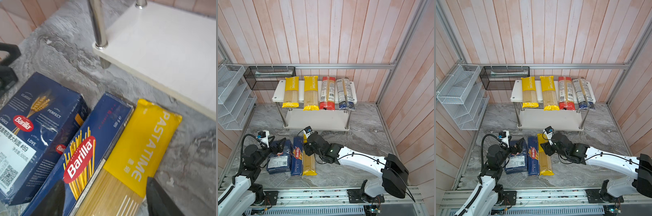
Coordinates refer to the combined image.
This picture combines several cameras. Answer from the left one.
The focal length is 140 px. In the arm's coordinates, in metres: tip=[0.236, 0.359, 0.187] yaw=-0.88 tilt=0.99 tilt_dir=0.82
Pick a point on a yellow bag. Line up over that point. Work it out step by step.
Yellow bag: pixel (142, 141)
Going straight down, the gripper lands at: (118, 188)
Gap right in the picture ≈ 0.045 m
Gap up in the picture ≈ 0.069 m
Picture right, in the arm's axes = (cos(yaw), sin(yaw)) = (cos(-0.88), sin(-0.88)) = (0.637, -0.771)
Picture up, in the arm's axes = (-sin(yaw), cos(yaw)) = (0.771, 0.637)
Move = gap right * picture right + gap up * picture up = 0.045 * (0.637, -0.771) + 0.069 * (0.771, 0.637) = (0.082, 0.009) m
New position = tip + move = (0.236, 0.359) + (0.082, 0.009) = (0.318, 0.368) m
Length of the move = sqrt(0.082^2 + 0.009^2) = 0.082 m
Lined up already (within 0.02 m)? 0.082 >= 0.02, so no
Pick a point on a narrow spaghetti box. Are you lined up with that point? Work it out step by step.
Narrow spaghetti box: pixel (87, 149)
Going straight down, the gripper lands at: (118, 188)
Gap right in the picture ≈ -0.051 m
Gap up in the picture ≈ 0.055 m
Picture right, in the arm's axes = (cos(yaw), sin(yaw)) = (cos(-0.88), sin(-0.88)) = (0.637, -0.771)
Picture up, in the arm's axes = (-sin(yaw), cos(yaw)) = (0.771, 0.637)
Move = gap right * picture right + gap up * picture up = -0.051 * (0.637, -0.771) + 0.055 * (0.771, 0.637) = (0.010, 0.074) m
New position = tip + move = (0.236, 0.359) + (0.010, 0.074) = (0.246, 0.433) m
Length of the move = sqrt(0.010^2 + 0.074^2) = 0.075 m
Lined up (within 0.02 m)? 0.075 >= 0.02, so no
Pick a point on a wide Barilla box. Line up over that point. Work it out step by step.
Wide Barilla box: pixel (24, 136)
Going straight down, the gripper lands at: (118, 188)
Gap right in the picture ≈ -0.152 m
Gap up in the picture ≈ 0.072 m
Picture right, in the arm's axes = (cos(yaw), sin(yaw)) = (cos(-0.88), sin(-0.88)) = (0.637, -0.771)
Picture up, in the arm's axes = (-sin(yaw), cos(yaw)) = (0.771, 0.637)
Move = gap right * picture right + gap up * picture up = -0.152 * (0.637, -0.771) + 0.072 * (0.771, 0.637) = (-0.041, 0.163) m
New position = tip + move = (0.236, 0.359) + (-0.041, 0.163) = (0.195, 0.522) m
Length of the move = sqrt((-0.041)^2 + 0.163^2) = 0.168 m
Lined up already (within 0.02 m)? 0.168 >= 0.02, so no
